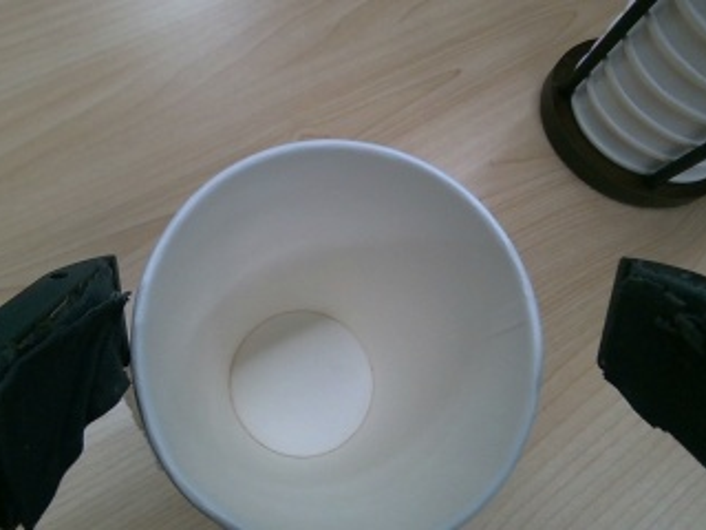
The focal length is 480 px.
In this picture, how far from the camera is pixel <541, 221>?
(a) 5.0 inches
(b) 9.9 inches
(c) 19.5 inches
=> b
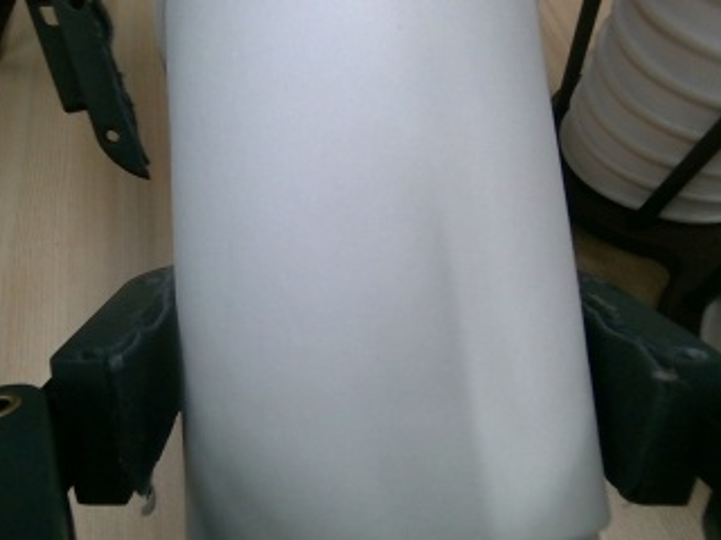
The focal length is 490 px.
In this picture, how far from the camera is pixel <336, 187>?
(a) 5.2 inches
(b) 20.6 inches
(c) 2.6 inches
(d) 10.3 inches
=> c
